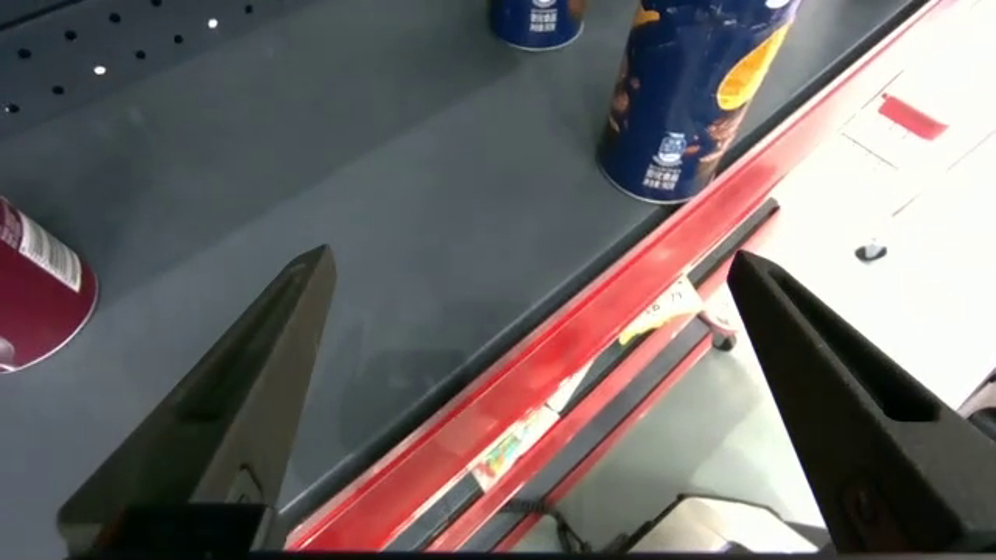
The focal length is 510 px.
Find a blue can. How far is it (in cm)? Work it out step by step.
Location: (520, 30)
Edge pixels: (490, 25), (582, 25)
Size in the image = 582 - 490 = 92 px
True size ≈ 6.2 cm
Depth = focal length × true size / size in the image = 510 × 6.2 / 92 = 34.4 cm
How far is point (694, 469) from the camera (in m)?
1.122
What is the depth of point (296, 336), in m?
0.101
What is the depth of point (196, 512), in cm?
6.5
